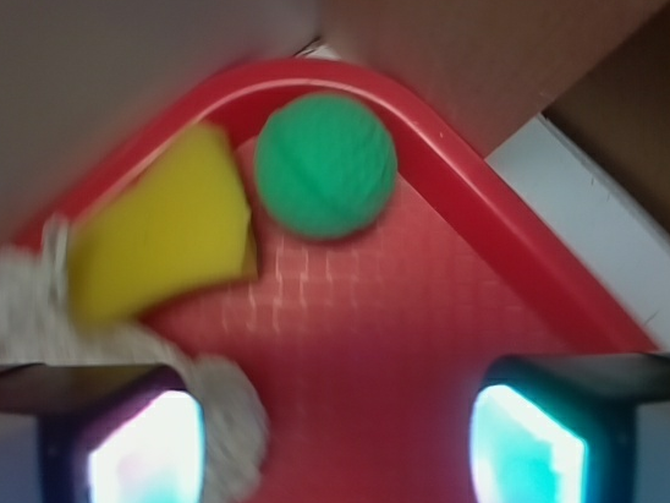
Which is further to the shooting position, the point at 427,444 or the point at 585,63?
the point at 427,444

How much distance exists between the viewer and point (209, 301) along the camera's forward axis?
0.129 m

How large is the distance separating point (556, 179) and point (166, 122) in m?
0.139

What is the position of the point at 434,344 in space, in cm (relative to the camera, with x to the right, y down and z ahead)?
(3.2, 3.0, 13.2)

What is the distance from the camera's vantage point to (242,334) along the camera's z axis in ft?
0.422

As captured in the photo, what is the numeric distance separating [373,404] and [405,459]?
0.065ft

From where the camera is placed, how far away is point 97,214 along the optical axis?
0.119m

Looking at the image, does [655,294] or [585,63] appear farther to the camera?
[655,294]

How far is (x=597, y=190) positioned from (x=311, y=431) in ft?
0.440

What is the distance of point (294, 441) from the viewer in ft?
0.411

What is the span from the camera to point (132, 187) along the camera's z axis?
12.1 centimetres

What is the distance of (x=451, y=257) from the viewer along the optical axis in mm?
136

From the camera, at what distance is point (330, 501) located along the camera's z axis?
123mm

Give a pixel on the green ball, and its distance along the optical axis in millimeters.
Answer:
(323,167), 111 millimeters

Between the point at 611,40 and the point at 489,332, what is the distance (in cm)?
9.0

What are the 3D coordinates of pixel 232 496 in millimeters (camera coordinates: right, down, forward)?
(-31, 74, 118)

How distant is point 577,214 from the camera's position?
0.147 metres

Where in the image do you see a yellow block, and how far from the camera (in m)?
(157, 242), 0.116 m

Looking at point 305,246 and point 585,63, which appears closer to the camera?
point 585,63
